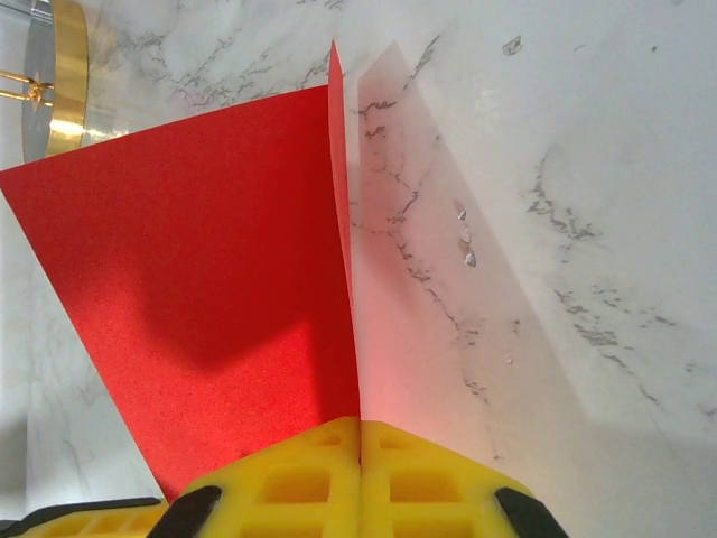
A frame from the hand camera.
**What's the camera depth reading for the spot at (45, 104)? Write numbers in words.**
Thirty-four centimetres

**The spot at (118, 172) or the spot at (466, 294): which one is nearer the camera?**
The spot at (466, 294)

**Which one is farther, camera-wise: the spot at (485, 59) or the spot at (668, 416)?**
The spot at (485, 59)

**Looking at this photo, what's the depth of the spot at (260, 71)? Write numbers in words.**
Sixteen centimetres

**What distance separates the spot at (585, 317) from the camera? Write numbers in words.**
Eight centimetres

